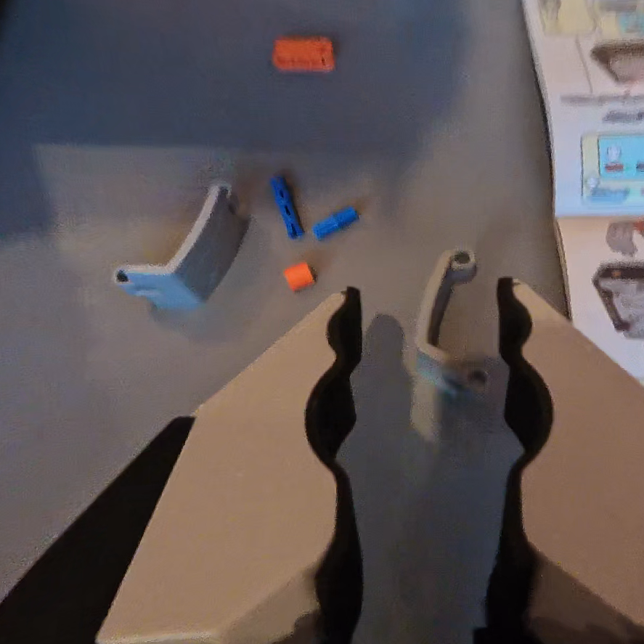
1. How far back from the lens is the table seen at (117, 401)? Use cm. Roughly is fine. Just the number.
20
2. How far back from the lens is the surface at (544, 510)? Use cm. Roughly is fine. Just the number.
7
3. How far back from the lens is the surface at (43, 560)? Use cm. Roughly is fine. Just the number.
8
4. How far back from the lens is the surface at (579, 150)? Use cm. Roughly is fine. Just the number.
19
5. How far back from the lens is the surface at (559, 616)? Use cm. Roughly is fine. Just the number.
6
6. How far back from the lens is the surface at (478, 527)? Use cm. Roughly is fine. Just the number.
16
